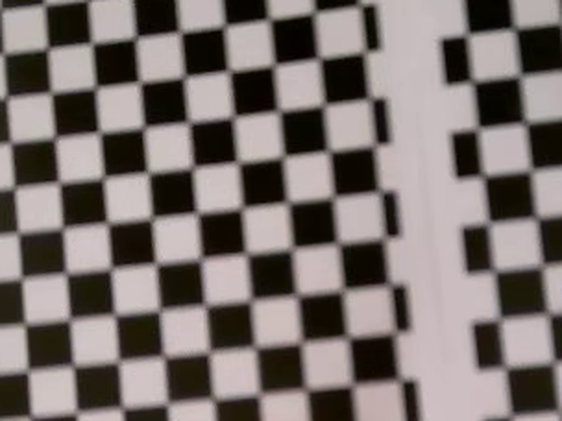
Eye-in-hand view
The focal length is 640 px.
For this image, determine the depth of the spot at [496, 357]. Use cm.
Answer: 8.3
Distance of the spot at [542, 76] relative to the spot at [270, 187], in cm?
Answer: 4.1
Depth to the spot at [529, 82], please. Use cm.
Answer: 9.0
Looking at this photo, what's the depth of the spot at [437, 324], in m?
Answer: 0.085
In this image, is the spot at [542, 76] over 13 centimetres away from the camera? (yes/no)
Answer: No.
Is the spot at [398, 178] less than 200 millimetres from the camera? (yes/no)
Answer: Yes.
